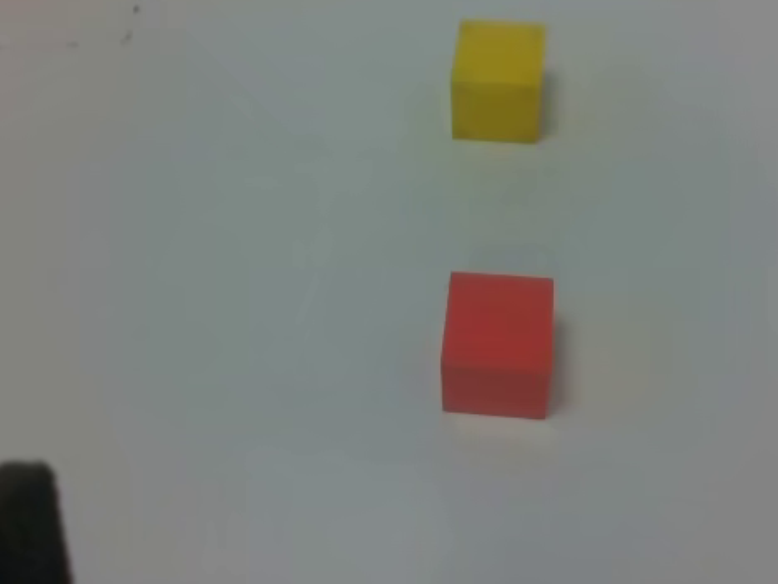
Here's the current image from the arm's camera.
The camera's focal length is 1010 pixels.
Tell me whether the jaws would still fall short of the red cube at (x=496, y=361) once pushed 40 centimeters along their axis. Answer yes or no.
no
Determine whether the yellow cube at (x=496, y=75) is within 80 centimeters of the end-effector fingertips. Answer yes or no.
yes
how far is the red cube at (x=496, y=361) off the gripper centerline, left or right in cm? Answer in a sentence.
Taken left-right from the claw, the red cube at (x=496, y=361) is located 3.8 centimeters to the right.
